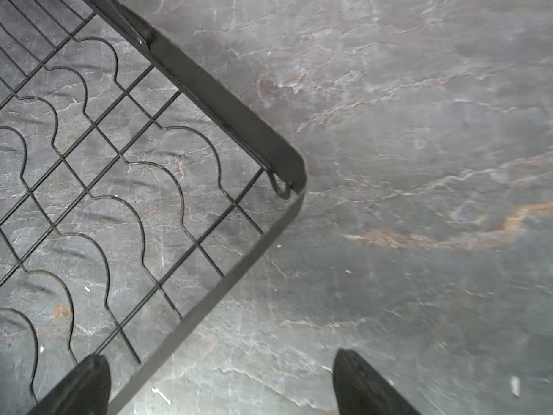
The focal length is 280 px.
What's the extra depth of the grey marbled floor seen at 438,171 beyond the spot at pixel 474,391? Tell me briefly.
0.030 m.
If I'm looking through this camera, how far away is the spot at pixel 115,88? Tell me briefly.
The spot at pixel 115,88 sits about 0.236 m away.
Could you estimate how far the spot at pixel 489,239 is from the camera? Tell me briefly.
I'd estimate 0.204 m.
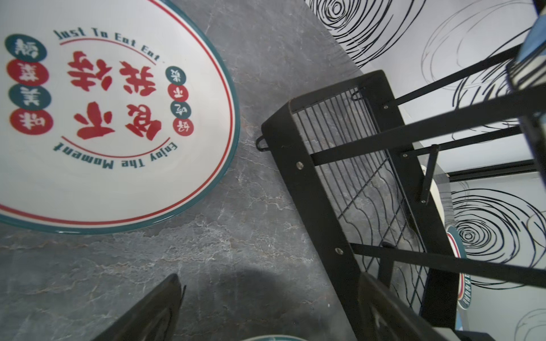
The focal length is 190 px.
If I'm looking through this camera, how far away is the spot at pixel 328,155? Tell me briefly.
The spot at pixel 328,155 sits about 0.171 m away.
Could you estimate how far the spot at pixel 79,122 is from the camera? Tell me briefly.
I'd estimate 0.142 m.
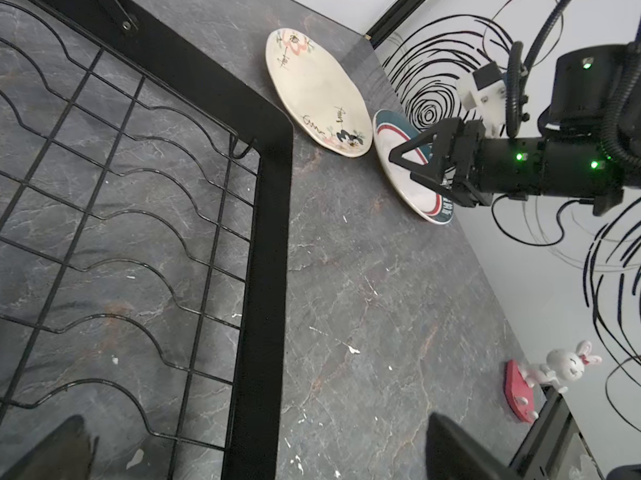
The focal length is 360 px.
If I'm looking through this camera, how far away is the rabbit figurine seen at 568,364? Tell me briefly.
The rabbit figurine seen at 568,364 sits about 0.550 m away.
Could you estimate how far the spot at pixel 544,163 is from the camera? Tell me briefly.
I'd estimate 0.390 m.
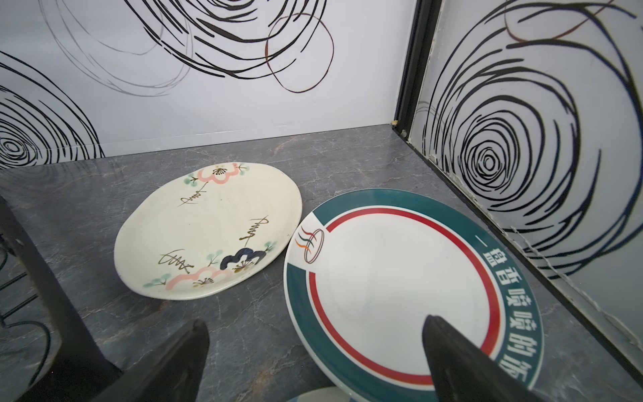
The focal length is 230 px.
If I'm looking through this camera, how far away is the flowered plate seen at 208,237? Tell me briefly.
The flowered plate seen at 208,237 sits about 0.249 m away.
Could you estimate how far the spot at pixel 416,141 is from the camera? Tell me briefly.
I'd estimate 0.480 m.
